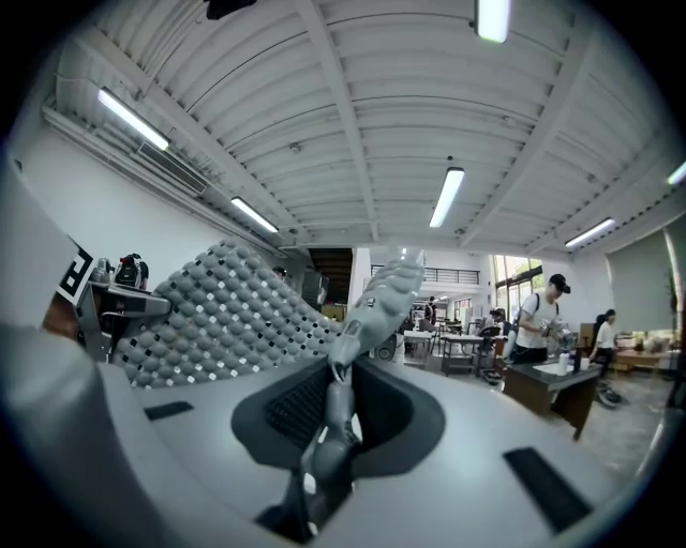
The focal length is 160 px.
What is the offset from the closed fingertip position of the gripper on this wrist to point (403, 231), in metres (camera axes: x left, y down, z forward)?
(-1.197, -0.985, 3.101)

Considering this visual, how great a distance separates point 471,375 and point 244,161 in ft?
16.483

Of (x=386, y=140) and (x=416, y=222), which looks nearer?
(x=386, y=140)

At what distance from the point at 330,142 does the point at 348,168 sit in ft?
1.364

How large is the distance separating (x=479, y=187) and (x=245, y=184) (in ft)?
10.505

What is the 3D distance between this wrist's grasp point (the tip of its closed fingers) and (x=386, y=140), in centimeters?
194.8

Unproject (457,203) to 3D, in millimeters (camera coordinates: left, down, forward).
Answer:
(-1677, -1101, 2058)

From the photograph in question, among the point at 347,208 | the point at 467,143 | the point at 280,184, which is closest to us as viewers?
the point at 467,143

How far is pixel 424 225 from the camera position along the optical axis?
9.302 feet

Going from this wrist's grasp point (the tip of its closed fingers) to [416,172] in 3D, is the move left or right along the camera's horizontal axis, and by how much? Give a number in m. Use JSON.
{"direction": "right", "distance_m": 0.862}

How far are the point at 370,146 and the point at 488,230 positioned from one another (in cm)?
276.8

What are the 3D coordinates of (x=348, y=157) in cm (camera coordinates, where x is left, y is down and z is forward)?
(-2.9, -137.8, 163.6)

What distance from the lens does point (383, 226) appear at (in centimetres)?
312.7

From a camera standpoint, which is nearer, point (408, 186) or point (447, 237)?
point (408, 186)

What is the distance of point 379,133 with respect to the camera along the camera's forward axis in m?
1.276

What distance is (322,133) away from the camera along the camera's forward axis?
52.35 inches

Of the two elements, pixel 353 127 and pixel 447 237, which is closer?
pixel 353 127

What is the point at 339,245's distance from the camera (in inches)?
142.83

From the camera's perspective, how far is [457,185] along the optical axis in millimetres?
1397

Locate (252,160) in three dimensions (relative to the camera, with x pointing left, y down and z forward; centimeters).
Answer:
(122.2, -152.0, 167.0)

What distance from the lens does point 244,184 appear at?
1.899 m

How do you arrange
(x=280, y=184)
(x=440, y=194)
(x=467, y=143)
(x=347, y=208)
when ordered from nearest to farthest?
(x=467, y=143) < (x=440, y=194) < (x=280, y=184) < (x=347, y=208)

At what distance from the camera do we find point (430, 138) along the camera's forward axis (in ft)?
3.966

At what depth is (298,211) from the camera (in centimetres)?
290.8

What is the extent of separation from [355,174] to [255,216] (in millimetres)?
1736

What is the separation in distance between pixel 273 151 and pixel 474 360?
4803mm
